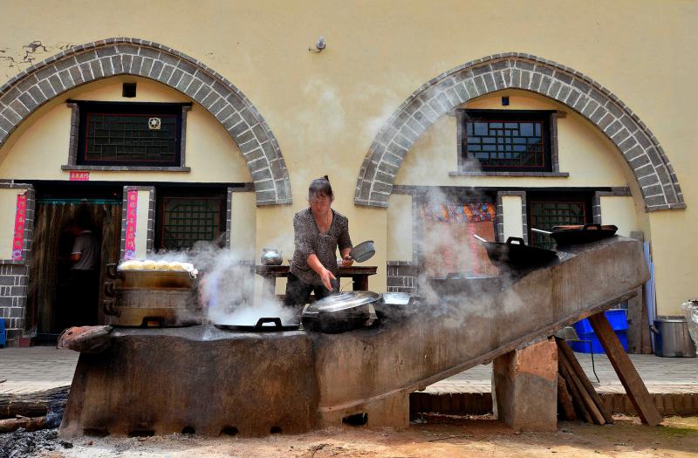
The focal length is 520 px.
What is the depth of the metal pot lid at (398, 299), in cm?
372.9
